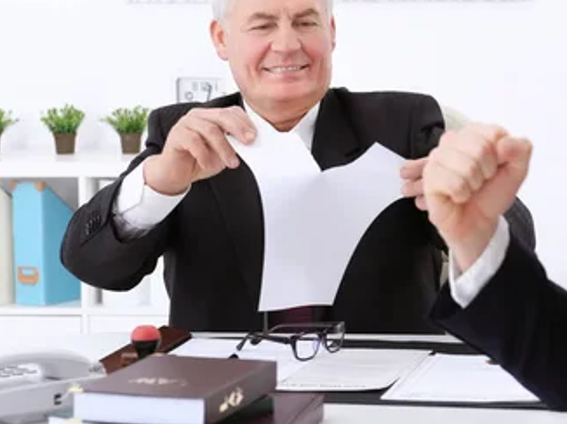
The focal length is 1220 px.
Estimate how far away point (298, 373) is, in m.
1.843
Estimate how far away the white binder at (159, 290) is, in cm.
350.8
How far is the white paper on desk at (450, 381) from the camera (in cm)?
171.2
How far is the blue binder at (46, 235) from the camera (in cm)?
353.3
